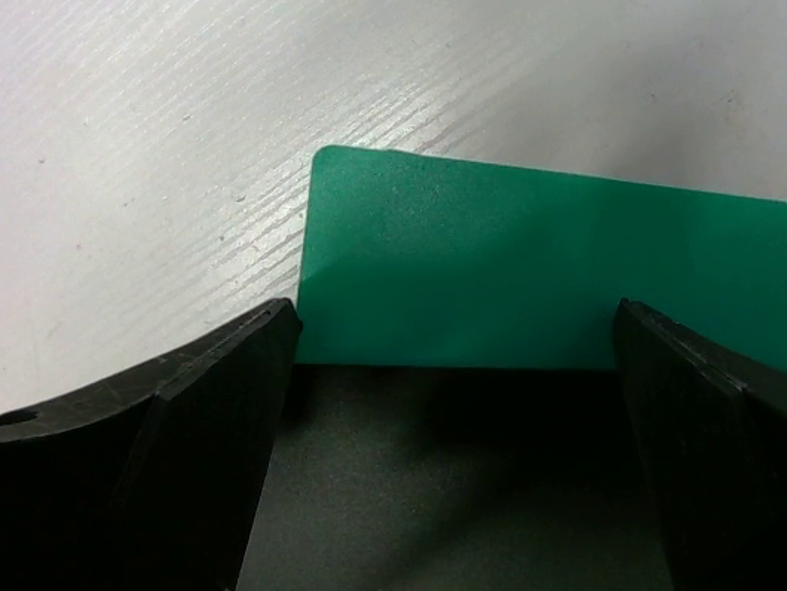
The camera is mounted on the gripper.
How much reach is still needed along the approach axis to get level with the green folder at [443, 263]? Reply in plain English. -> Depth-wise, along the approach, the green folder at [443, 263] lies in front of the fingers by 7 mm.
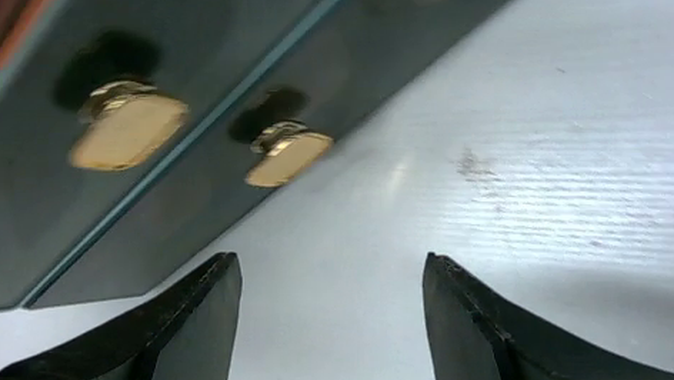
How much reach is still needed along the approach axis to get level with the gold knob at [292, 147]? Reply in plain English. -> Depth-wise, along the approach, the gold knob at [292, 147] lies in front of the fingers by 82 mm.
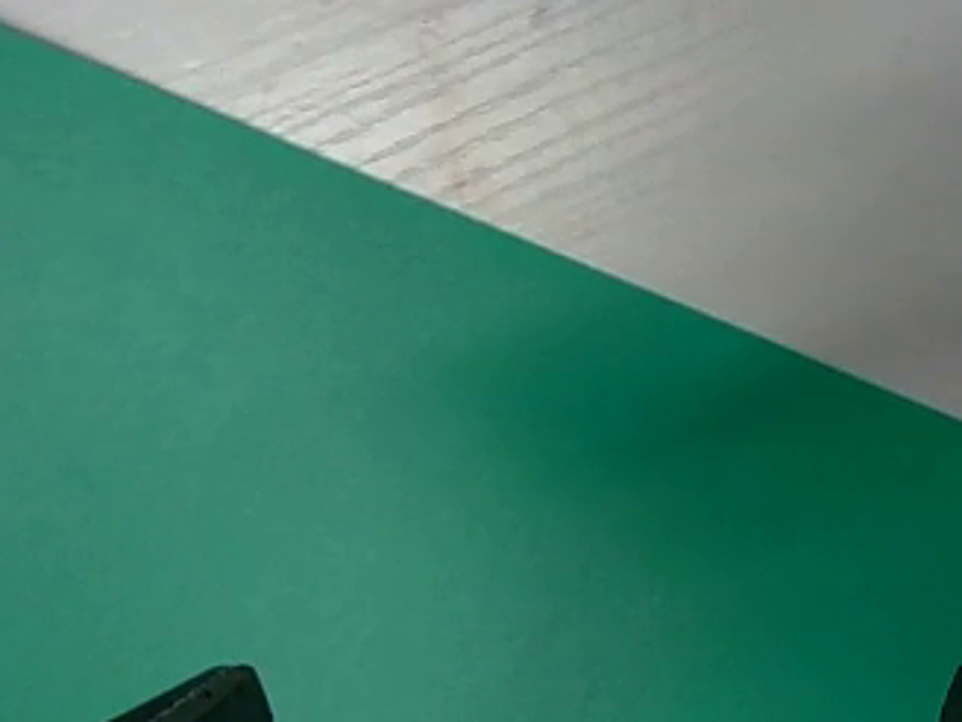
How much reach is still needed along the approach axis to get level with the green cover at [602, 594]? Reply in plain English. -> Depth-wise, along the approach, the green cover at [602, 594] lies in front of the fingers by 63 mm.
